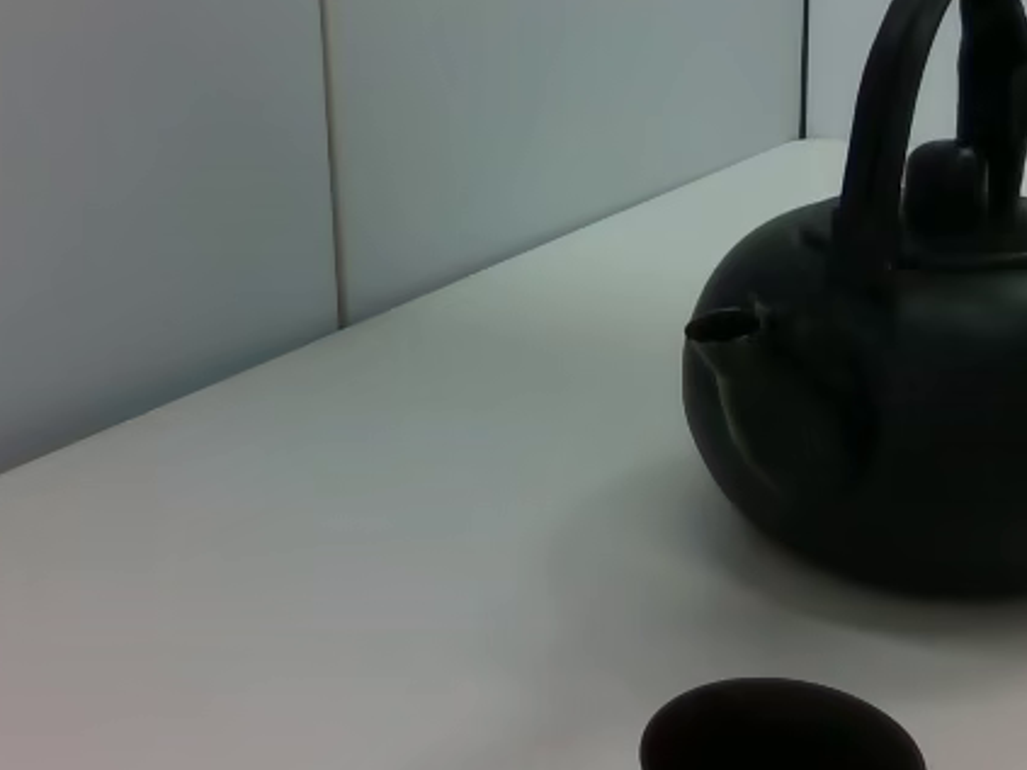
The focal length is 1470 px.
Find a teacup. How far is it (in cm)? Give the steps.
Pixel: (780, 766)
Edge pixels: (642, 745), (916, 745)
Apparent size = 916 - 642 = 274 px
Actual size ≈ 4.9 cm
Distance = focal length × actual size / apparent size = 1470 × 4.9 / 274 = 26.3 cm
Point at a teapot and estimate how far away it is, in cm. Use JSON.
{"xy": [955, 414], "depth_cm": 34.7}
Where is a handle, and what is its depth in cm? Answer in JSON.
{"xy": [906, 110], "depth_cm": 35.4}
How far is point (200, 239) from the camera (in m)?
0.54
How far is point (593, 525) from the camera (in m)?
0.42
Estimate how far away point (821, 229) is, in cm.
39.1
